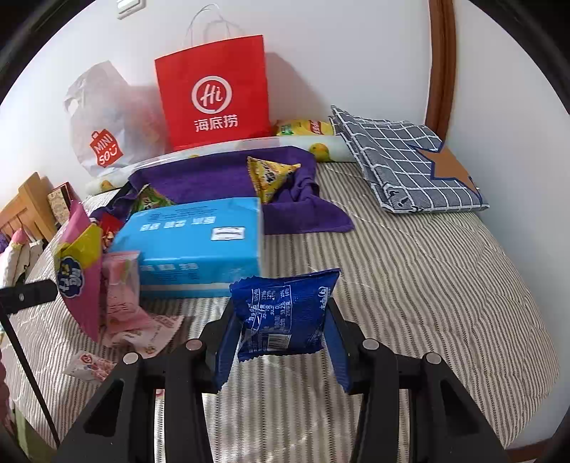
the dark blue snack packet @ x=285, y=313 distance from lens - 0.102 m
the red paper bag @ x=214, y=93 → point x=197, y=366 length - 0.459 m
foreground pick, the navy checked cloth @ x=403, y=160 vs the light blue box @ x=192, y=242 - the light blue box
range to point x=263, y=258 - 0.183 m
